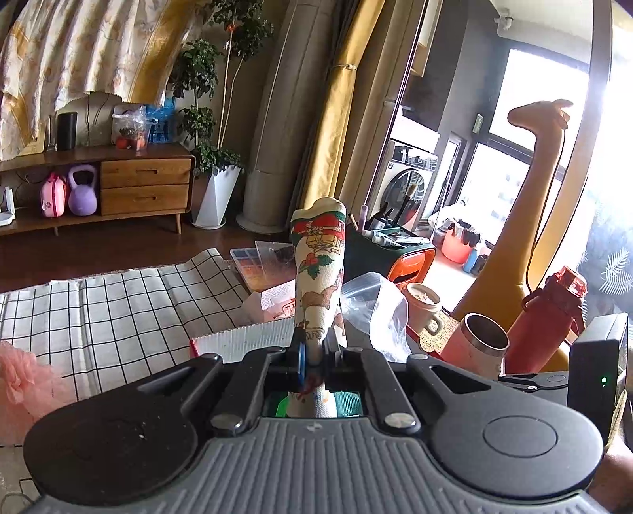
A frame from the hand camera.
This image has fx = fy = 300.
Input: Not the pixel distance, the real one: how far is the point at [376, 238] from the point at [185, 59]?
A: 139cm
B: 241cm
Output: A
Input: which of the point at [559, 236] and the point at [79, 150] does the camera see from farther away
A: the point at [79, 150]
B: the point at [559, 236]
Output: A
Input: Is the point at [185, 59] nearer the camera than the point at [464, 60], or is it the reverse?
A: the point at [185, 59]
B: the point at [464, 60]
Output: A
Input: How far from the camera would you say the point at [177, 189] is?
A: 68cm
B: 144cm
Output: B
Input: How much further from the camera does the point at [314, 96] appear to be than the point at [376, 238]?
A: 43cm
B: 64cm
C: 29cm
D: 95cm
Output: D
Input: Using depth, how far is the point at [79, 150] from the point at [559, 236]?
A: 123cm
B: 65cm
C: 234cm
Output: C
